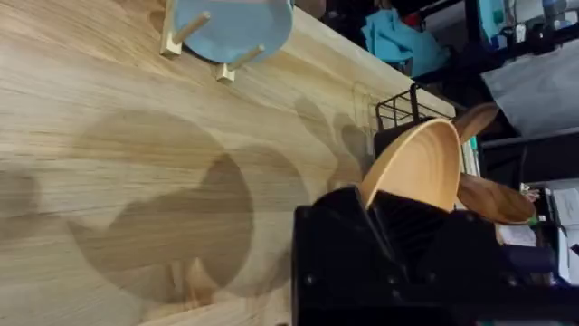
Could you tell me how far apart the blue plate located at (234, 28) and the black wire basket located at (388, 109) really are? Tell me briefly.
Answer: ~45.3 cm
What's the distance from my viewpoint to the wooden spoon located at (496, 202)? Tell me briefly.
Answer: The depth is 41.4 cm.
